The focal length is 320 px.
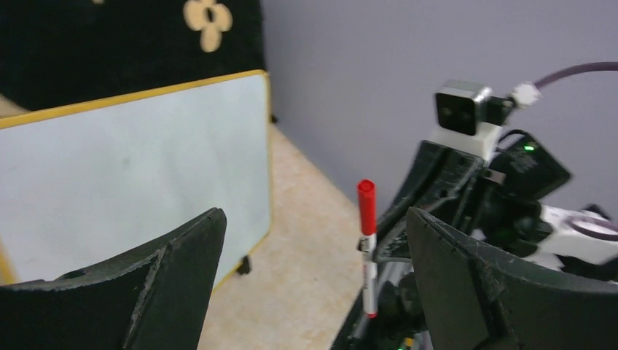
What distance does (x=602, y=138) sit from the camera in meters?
0.604

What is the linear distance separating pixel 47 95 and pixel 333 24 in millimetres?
616

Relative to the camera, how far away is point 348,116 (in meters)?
0.837

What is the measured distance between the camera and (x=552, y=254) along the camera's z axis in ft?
1.384

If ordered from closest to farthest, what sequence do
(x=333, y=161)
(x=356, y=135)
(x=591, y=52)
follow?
(x=591, y=52) → (x=356, y=135) → (x=333, y=161)

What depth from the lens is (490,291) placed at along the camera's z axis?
0.077 m

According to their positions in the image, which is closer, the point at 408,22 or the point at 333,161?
the point at 408,22

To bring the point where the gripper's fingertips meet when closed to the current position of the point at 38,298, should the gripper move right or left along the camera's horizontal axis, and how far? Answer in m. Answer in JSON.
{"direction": "left", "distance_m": 0.044}

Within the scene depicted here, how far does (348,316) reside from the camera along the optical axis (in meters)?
0.574

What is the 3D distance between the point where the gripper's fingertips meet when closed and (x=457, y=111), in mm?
193

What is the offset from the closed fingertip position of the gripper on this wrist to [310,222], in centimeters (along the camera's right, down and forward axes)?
(-0.7, 8.5, 53.9)

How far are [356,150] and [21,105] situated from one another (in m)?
0.679

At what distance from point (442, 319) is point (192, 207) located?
31.8 cm

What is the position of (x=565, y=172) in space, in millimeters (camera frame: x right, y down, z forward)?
(242, -3, 299)

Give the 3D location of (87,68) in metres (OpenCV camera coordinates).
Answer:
(-0.272, -0.127, 0.374)

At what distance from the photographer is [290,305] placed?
1.708 ft

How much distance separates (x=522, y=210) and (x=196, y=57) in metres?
0.510

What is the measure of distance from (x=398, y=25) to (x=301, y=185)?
0.429 m

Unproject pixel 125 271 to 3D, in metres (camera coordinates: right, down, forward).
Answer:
(-0.046, 0.023, 0.076)

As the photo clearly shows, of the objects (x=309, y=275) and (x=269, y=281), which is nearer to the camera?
(x=269, y=281)

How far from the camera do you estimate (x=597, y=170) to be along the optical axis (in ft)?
2.047

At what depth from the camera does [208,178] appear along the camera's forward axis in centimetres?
38.0

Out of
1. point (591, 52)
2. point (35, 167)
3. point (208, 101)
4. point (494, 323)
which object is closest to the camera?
point (494, 323)

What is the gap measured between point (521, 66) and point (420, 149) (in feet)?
1.678

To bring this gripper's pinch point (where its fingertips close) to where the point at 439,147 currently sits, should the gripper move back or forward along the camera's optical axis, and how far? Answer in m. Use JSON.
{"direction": "forward", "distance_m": 0.130}

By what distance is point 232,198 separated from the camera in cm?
43.7

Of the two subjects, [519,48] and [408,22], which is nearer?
[519,48]
